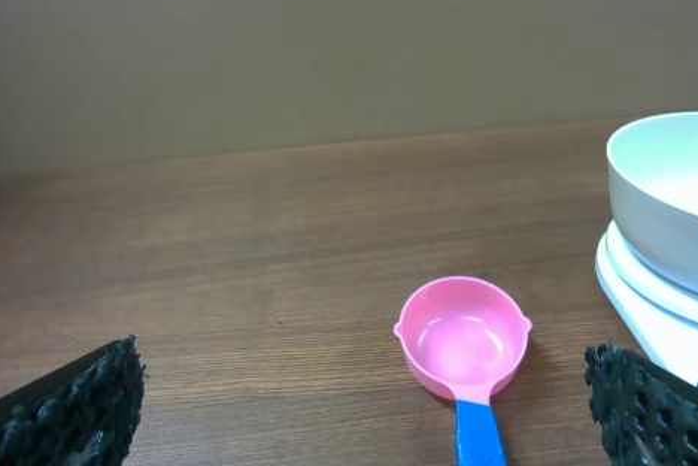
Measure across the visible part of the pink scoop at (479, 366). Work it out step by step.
Real span ≈ 6.2 cm
Edges: (431, 391), (527, 342)
Span in the image = sqrt((527 - 431)^2 + (391 - 342)^2) = 108 px
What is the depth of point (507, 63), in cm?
58.3
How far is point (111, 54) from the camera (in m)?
0.563
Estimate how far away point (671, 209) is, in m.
0.258
